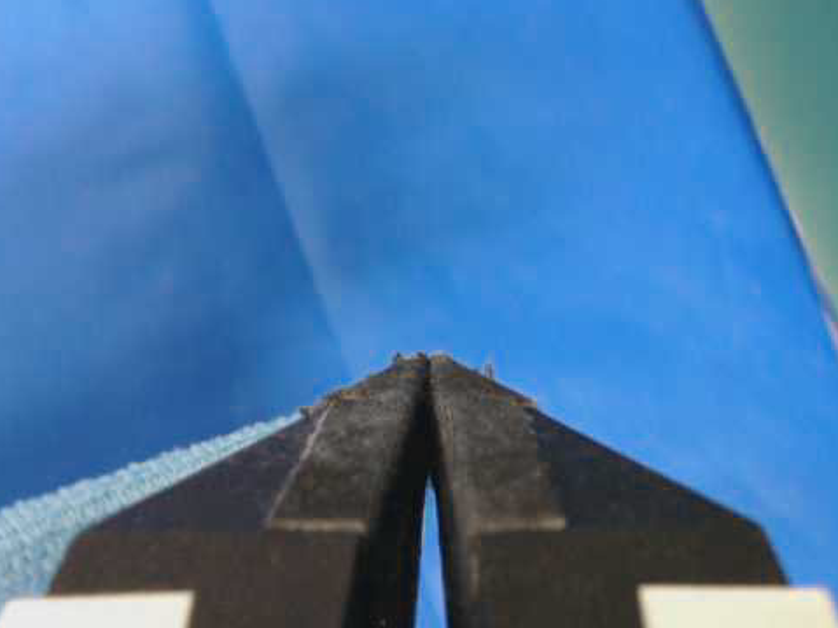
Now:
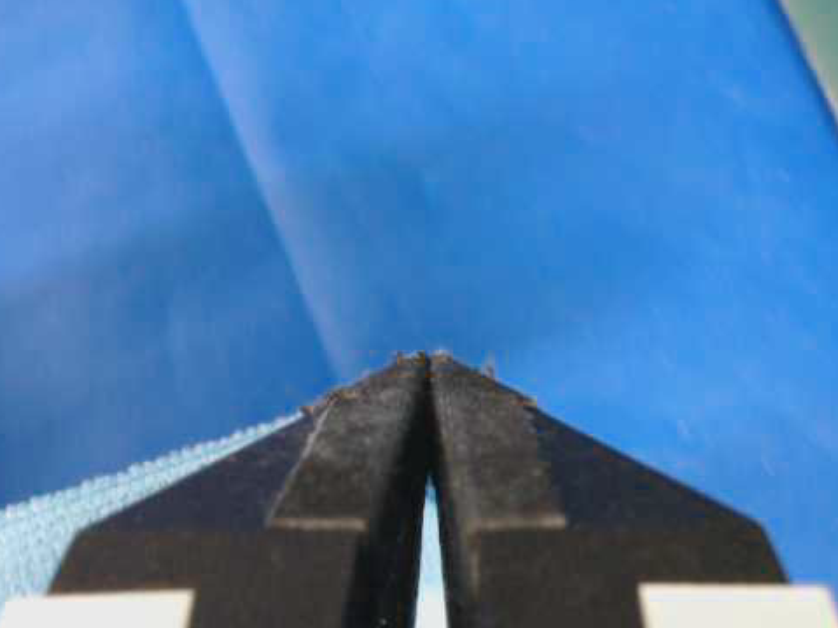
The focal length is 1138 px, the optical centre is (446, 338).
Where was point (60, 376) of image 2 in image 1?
[143, 434]
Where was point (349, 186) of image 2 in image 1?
[390, 278]
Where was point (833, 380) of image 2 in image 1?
[788, 457]
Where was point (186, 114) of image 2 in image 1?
[253, 211]
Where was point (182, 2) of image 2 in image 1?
[251, 113]
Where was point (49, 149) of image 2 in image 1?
[135, 237]
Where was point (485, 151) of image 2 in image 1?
[505, 252]
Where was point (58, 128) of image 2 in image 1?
[143, 219]
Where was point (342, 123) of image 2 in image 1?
[385, 223]
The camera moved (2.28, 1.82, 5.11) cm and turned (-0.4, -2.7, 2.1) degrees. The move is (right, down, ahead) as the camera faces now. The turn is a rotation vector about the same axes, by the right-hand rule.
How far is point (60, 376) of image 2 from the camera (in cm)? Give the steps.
In image 1: (143, 434)
Lens distortion: small
With the camera's turn undone = (143, 434) rotated by (0.4, 2.7, -2.1) degrees = (203, 435)
Disparity in x = 203 - 60 = 143 px
Pixels from centre = 203 - 446 = -243 px
Depth = (focal length * move right - pixels from centre * move ahead) / disparity = (1138 * 2.28 - (-243) * 5.11) / 143 = (2594.64 - (-1241.73)) / 143 = 3836.37 / 143 = 26.8 cm
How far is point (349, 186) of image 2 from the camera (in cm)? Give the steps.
In image 1: (390, 278)
Lens distortion: small
With the camera's turn undone = (390, 278) rotated by (0.4, 2.7, -2.1) degrees = (441, 271)
Disparity in x = 441 - 349 = 92 px
Pixels from centre = 441 - 446 = -5 px
Depth = (focal length * move right - pixels from centre * move ahead) / disparity = (1138 * 2.28 - (-5) * 5.11) / 92 = (2594.64 - (-25.55)) / 92 = 2620.19 / 92 = 28.5 cm
